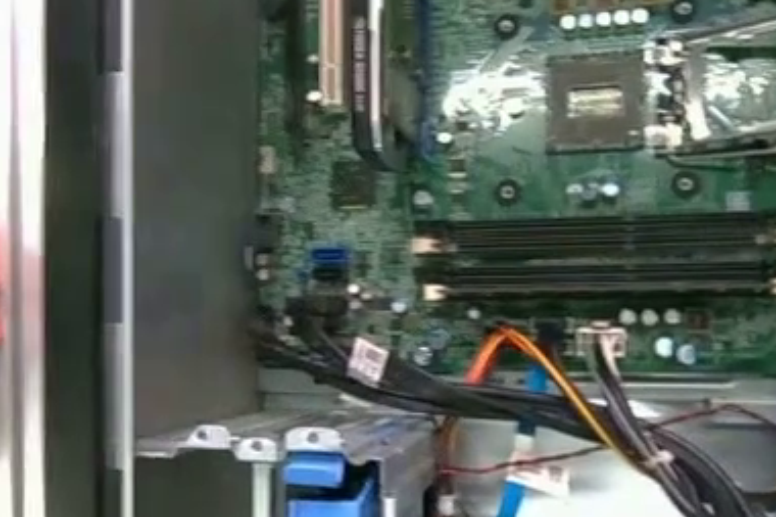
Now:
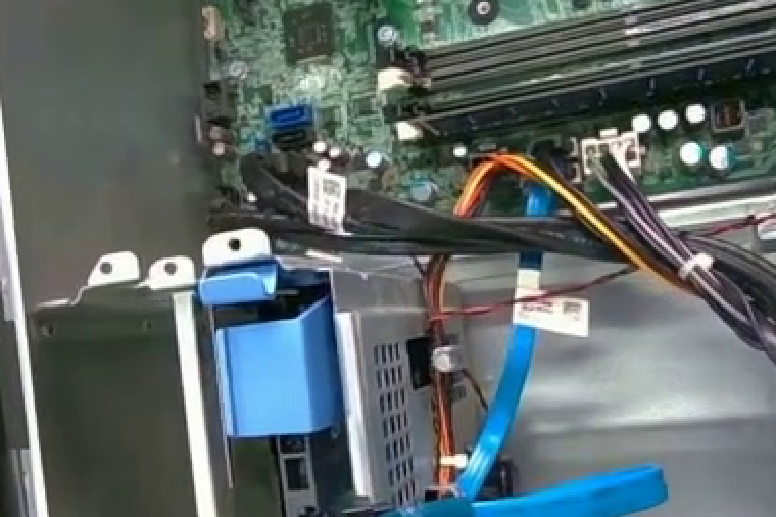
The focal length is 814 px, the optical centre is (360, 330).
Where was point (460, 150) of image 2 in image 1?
[474, 312]
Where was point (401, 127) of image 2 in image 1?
[428, 290]
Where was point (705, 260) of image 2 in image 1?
[667, 457]
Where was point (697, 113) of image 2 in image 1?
[673, 316]
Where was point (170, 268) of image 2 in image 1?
[256, 446]
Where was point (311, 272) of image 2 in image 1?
[365, 459]
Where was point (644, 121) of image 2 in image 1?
[630, 315]
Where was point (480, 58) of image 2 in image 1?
[501, 237]
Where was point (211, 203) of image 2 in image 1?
[254, 324]
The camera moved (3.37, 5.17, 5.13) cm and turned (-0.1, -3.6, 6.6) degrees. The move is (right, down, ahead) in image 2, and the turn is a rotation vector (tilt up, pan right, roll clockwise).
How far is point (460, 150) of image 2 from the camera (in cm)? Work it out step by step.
Same point in image 1: (474, 312)
Lens distortion: small
Corrected for the turn = (474, 312) rotated by (0.1, 3.6, -6.6) degrees = (524, 294)
Parallax in y = 294 - 150 = 144 px
Pixels from centre = 294 - 330 = -36 px
Depth = (focal length * move down - pixels from centre * move ahead) / parallax = (814 * 5.17 - (-36) * 5.13) / 144 = (4208.38 - (-184.68)) / 144 = 4393.06 / 144 = 30.5 cm
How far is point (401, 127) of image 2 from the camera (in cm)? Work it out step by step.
Same point in image 1: (428, 290)
Lens distortion: small
Corrected for the turn = (428, 290) rotated by (0.1, 3.6, -6.6) degrees = (475, 278)
Parallax in y = 278 - 127 = 151 px
Pixels from centre = 278 - 330 = -52 px
Depth = (focal length * move down - pixels from centre * move ahead) / parallax = (814 * 5.17 - (-52) * 5.13) / 151 = (4208.38 - (-266.76)) / 151 = 4475.14 / 151 = 29.6 cm
